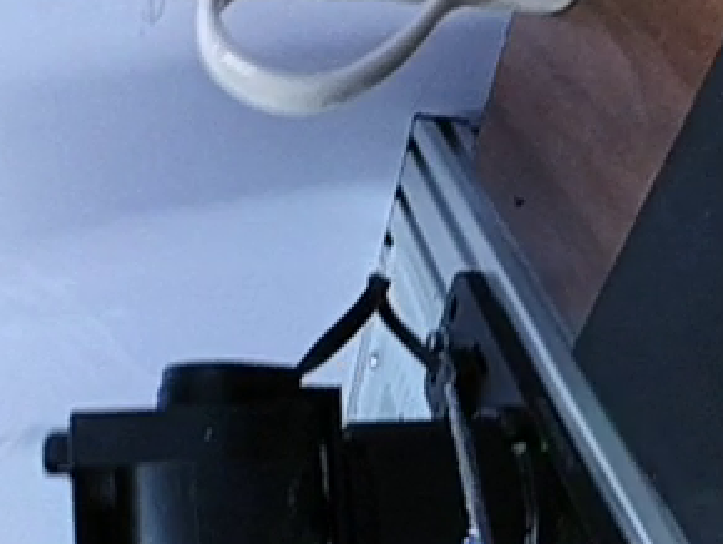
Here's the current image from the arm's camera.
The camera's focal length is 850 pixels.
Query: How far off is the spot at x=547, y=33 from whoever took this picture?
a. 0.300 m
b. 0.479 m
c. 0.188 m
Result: a. 0.300 m
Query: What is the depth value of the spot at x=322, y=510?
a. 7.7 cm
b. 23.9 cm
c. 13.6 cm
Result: b. 23.9 cm
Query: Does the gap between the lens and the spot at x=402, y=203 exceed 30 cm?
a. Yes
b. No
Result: a. Yes
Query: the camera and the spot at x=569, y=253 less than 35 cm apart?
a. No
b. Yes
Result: b. Yes
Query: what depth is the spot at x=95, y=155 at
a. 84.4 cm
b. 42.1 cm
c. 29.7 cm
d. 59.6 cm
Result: b. 42.1 cm
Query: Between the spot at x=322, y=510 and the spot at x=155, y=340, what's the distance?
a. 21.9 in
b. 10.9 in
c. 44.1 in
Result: b. 10.9 in
